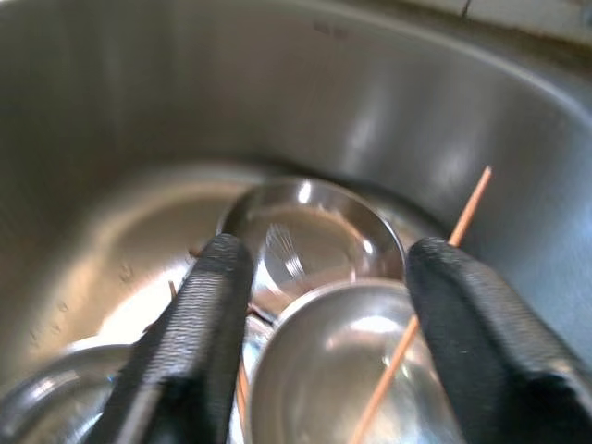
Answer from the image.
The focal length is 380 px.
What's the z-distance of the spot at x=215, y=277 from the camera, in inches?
2.9

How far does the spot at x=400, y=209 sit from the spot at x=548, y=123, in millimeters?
162

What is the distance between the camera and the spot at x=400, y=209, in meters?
0.415

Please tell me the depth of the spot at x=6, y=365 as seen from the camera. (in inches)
10.4

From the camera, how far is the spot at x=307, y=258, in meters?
0.362

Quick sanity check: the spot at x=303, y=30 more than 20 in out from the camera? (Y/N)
N

